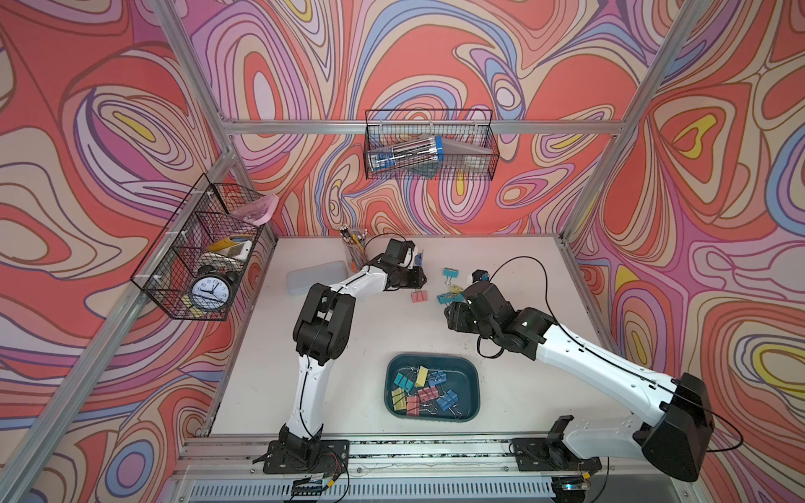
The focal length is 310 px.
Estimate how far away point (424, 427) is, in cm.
79.1
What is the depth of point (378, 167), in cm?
82.7
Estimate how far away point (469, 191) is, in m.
1.122
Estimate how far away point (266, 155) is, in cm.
99.4
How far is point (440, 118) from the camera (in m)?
0.923
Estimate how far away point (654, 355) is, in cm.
83.1
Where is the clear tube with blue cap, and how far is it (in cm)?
(428, 149), 79.7 cm
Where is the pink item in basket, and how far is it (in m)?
(257, 212), 0.784 m
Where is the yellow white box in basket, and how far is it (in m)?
(238, 246), 0.759 m
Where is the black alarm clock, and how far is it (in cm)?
(211, 291), 68.9 cm
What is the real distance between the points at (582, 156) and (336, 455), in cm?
114.2
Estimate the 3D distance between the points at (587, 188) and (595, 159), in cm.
11.0
